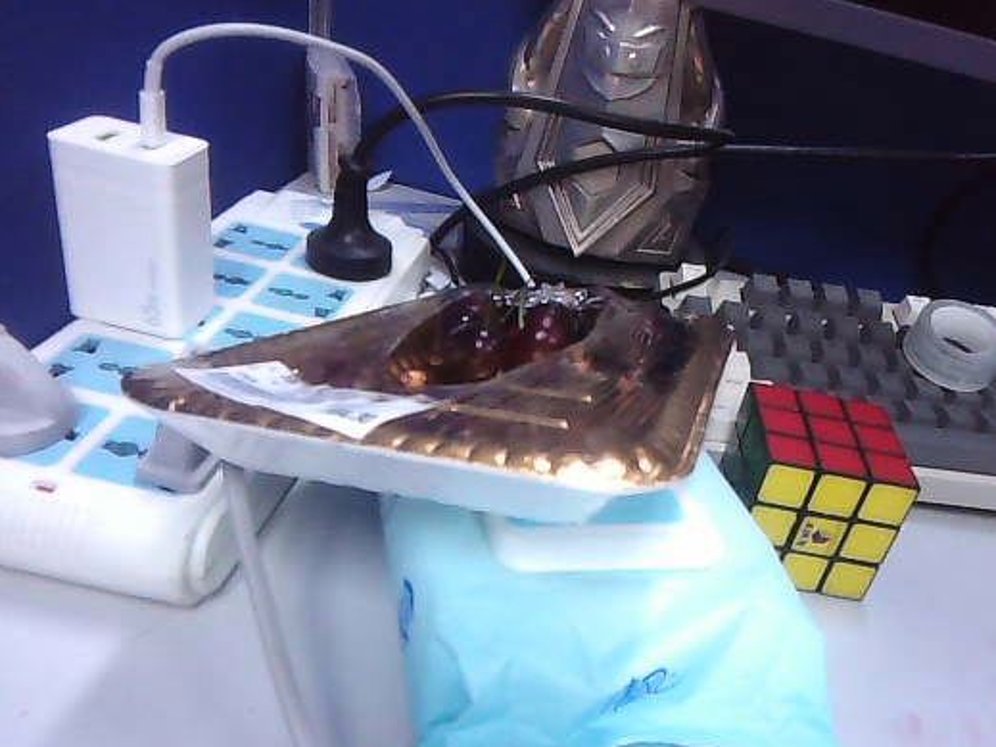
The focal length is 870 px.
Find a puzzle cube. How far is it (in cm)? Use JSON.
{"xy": [818, 465], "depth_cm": 31.0}
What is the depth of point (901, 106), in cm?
52.3
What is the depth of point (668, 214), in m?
0.48
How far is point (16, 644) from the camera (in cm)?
25.4
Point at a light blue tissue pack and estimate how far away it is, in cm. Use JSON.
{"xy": [540, 673], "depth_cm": 22.0}
